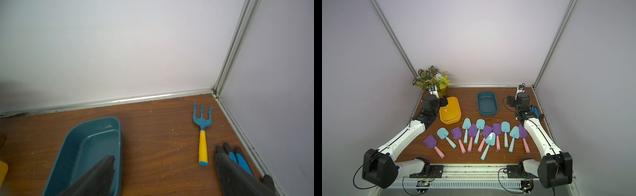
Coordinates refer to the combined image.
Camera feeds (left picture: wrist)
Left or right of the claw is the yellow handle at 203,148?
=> right
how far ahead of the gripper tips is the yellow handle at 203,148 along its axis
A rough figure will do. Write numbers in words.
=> eighteen centimetres
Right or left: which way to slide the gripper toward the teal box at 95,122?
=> left
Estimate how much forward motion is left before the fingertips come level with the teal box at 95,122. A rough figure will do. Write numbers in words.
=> twenty-four centimetres
